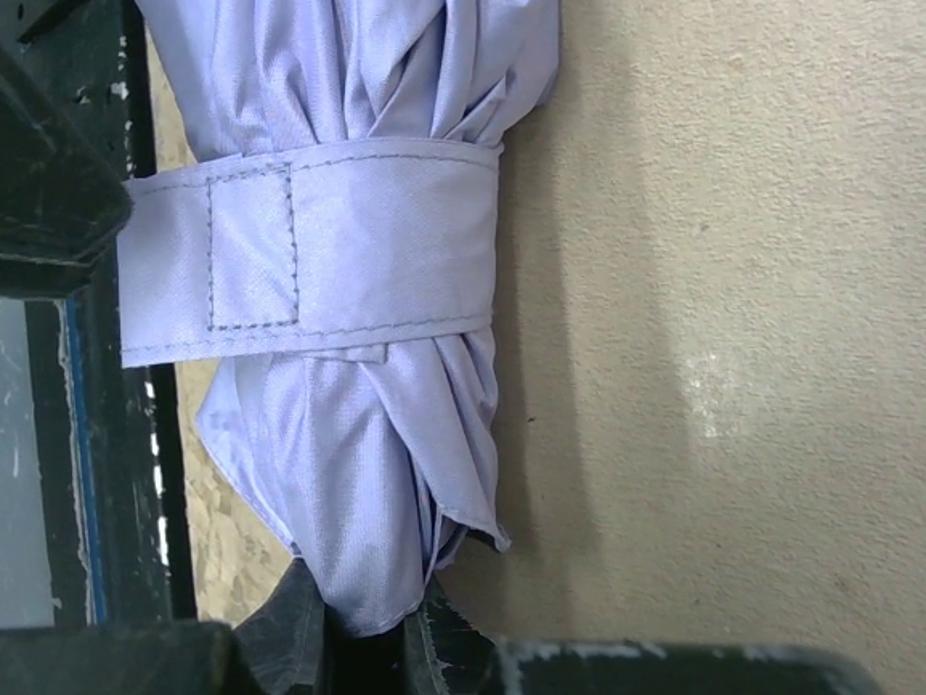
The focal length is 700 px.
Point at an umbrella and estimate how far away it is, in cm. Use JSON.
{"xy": [308, 244], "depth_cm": 10.4}
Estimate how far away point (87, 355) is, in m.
0.29
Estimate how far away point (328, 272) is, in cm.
10.3
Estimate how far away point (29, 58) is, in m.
0.31
